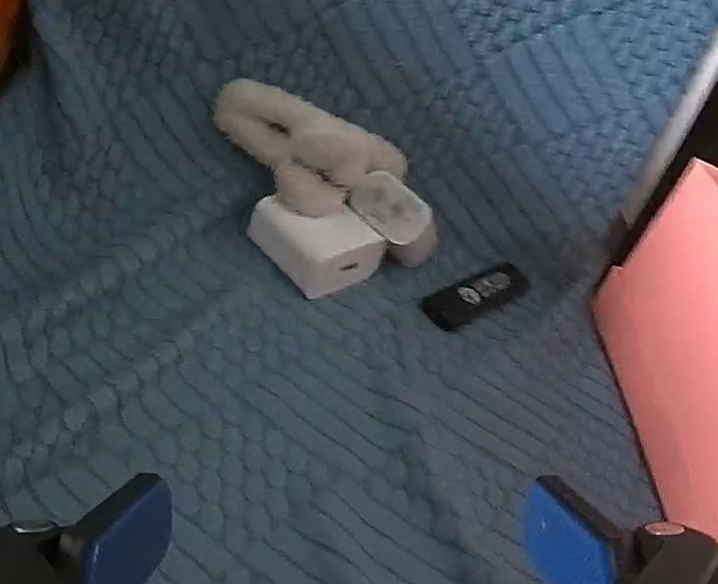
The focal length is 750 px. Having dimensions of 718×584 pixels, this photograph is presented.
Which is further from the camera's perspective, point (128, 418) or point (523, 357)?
point (523, 357)

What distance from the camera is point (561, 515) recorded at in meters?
0.121

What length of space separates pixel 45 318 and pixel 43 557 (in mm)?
227

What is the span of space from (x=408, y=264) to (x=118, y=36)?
20.0cm

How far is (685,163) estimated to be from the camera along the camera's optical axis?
17.22 inches

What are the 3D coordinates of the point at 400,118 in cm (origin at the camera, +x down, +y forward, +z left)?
(-9.5, 41.2, -2.3)

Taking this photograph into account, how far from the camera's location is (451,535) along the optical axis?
0.993ft

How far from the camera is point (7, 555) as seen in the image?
0.085 metres

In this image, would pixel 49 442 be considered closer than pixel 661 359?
Yes

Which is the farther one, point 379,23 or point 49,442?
point 379,23

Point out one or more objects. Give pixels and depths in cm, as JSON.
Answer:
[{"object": "white charger block", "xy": [316, 257], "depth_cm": 37.3}]

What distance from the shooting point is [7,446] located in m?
0.253

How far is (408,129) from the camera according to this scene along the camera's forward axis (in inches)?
16.34

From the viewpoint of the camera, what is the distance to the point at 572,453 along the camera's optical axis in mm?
368

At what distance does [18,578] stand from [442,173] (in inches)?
14.76

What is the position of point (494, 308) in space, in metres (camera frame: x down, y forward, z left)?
(0.009, 0.425, -0.076)

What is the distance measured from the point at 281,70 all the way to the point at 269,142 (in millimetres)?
40

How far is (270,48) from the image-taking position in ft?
1.269
